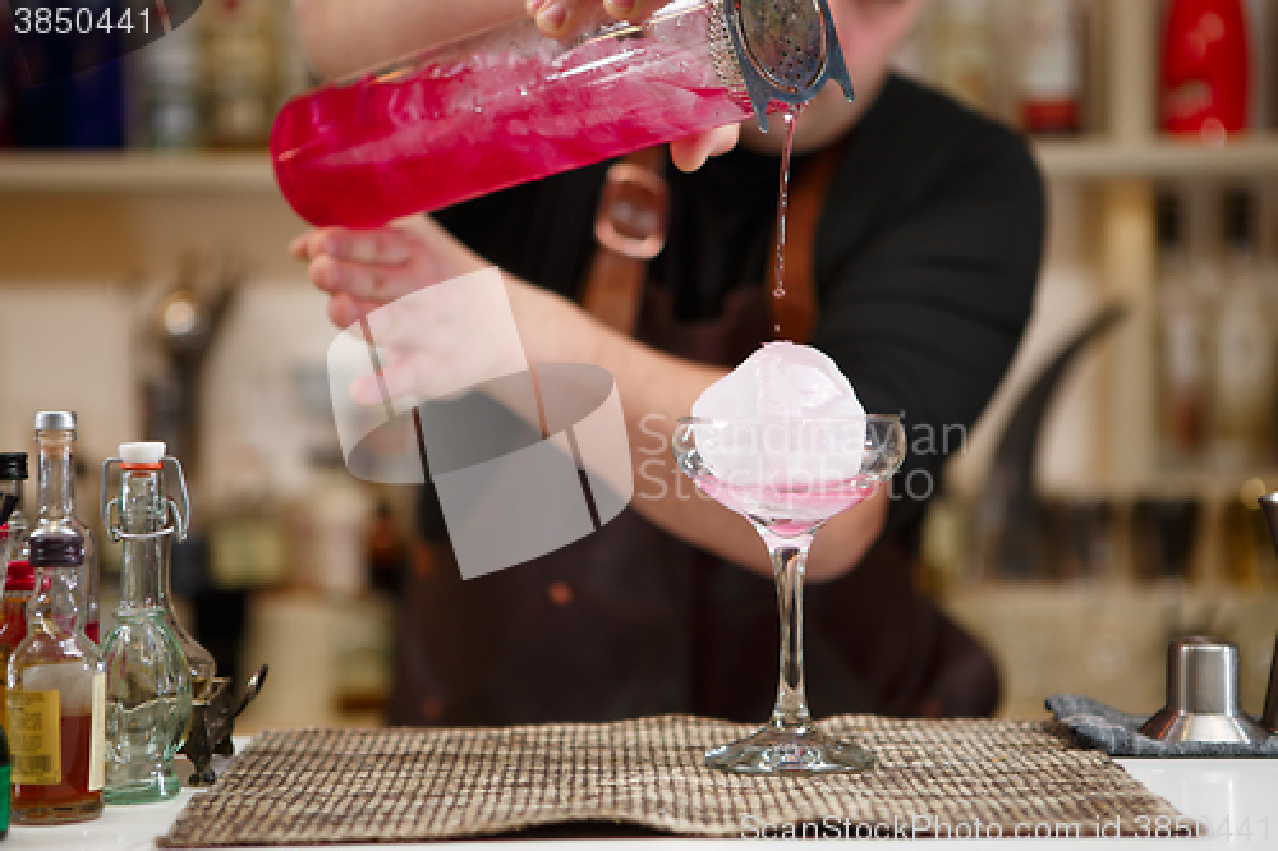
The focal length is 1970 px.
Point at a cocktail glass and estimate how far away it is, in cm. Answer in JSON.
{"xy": [788, 525], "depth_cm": 90.1}
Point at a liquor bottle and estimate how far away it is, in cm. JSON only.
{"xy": [144, 637], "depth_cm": 86.0}
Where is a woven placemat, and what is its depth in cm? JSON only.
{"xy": [660, 785], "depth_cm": 85.7}
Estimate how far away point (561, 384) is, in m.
1.189
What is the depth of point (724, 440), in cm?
88.8
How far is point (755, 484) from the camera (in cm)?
88.2
